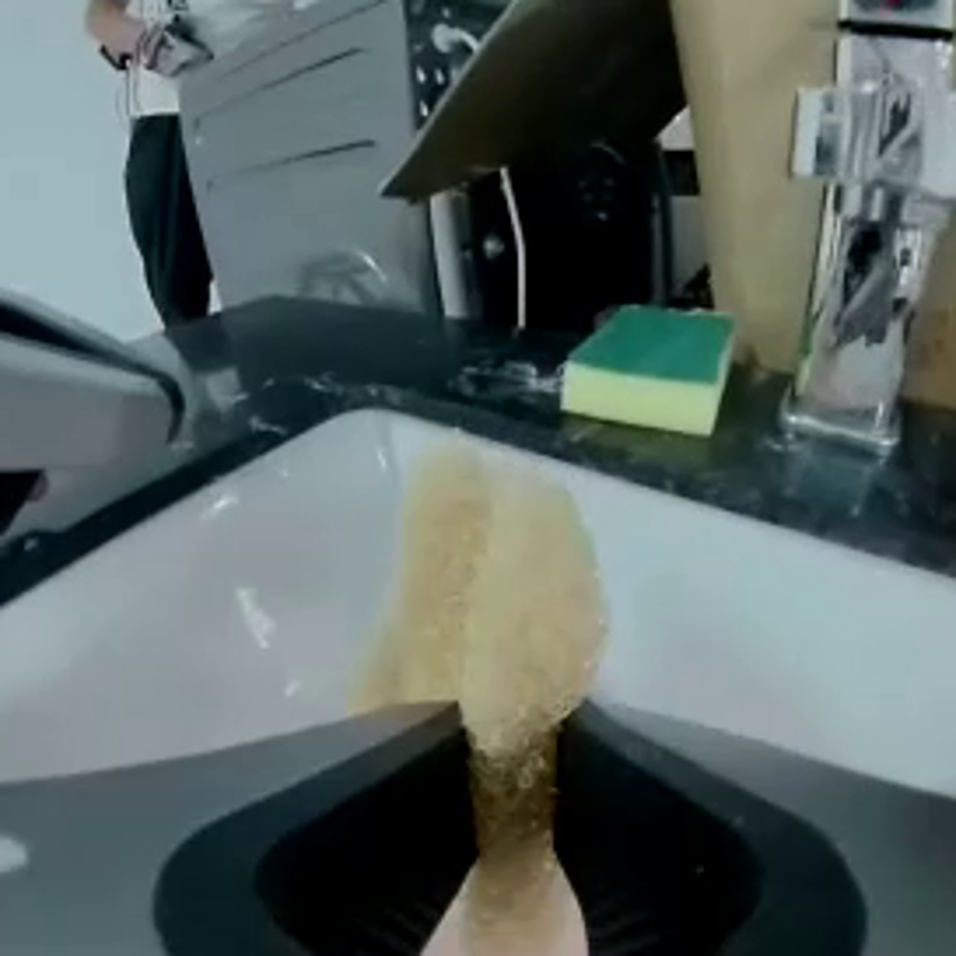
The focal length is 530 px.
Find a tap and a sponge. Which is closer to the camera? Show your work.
Tap: at (901, 145), depth ≈ 13.4 cm
Sponge: at (649, 369), depth ≈ 20.0 cm
Comparison: 13.4 < 20.0
Answer: tap
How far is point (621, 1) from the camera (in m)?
0.260
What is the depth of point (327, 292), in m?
0.626
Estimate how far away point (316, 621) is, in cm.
24.1
